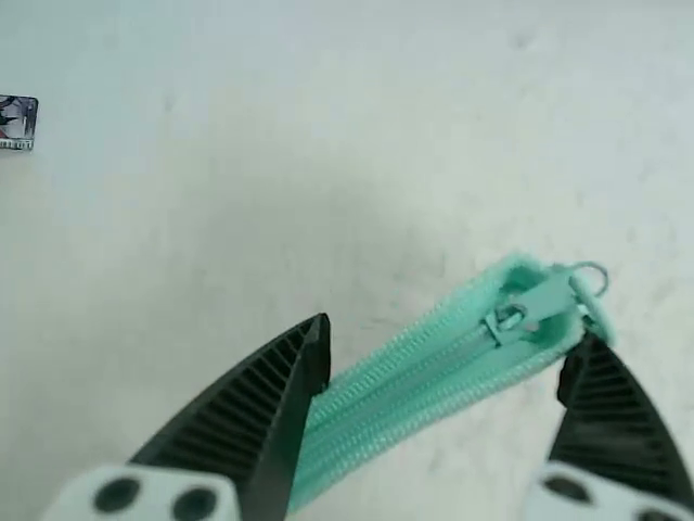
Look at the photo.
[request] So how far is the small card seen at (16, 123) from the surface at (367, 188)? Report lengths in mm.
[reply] 312
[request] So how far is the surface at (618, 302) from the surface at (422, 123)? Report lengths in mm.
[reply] 177
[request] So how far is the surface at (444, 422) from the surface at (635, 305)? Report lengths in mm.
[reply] 140
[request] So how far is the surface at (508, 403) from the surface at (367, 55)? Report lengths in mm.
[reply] 267
